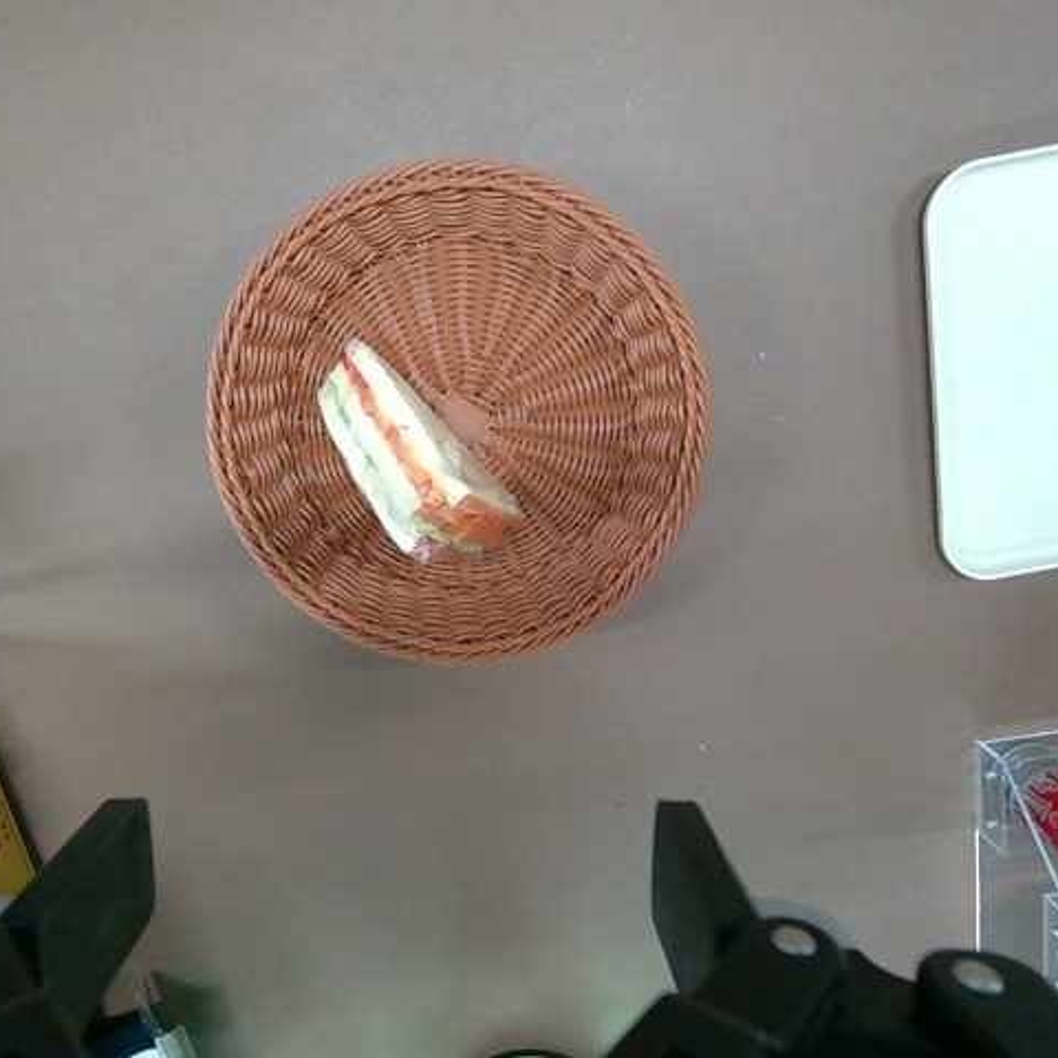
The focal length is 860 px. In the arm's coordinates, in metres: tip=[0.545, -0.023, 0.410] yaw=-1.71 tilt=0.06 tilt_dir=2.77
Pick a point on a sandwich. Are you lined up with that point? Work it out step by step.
Sandwich: pixel (413, 457)
Going straight down, the gripper lands at: (453, 521)
Gap right in the image ≈ -0.022 m
Gap up in the image ≈ 0.031 m
Image right, in the arm's axes = (cos(yaw), sin(yaw)) = (cos(-1.71), sin(-1.71)) = (-0.139, -0.990)
Image up, in the arm's axes = (-sin(yaw), cos(yaw)) = (0.990, -0.139)
Move = gap right × image right + gap up × image up = -0.022 × (-0.139, -0.990) + 0.031 × (0.990, -0.139) = (0.034, 0.017) m
Goal = tip + move = (0.545, -0.023) + (0.034, 0.017) = (0.579, -0.006) m
Distance to move = √(0.034² + 0.017²) = 0.038 m
Lined up (within 0.02 m)? 0.038 ≥ 0.02, so no
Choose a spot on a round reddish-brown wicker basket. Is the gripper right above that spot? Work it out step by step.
Round reddish-brown wicker basket: pixel (294, 289)
Going straight down, the gripper lands at: (453, 521)
Gap right in the image ≈ -0.093 m
Gap up in the image ≈ 0.122 m
Image right, in the arm's axes = (cos(yaw), sin(yaw)) = (cos(-1.71), sin(-1.71)) = (-0.139, -0.990)
Image up, in the arm's axes = (-sin(yaw), cos(yaw)) = (0.990, -0.139)
Move = gap right × image right + gap up × image up = -0.093 × (-0.139, -0.990) + 0.122 × (0.990, -0.139) = (0.134, 0.075) m
Goal = tip + move = (0.545, -0.023) + (0.134, 0.075) = (0.679, 0.052) m
Distance to move = √(0.134² + 0.075²) = 0.154 m
Lined up (within 0.02 m)? 0.154 ≥ 0.02, so no
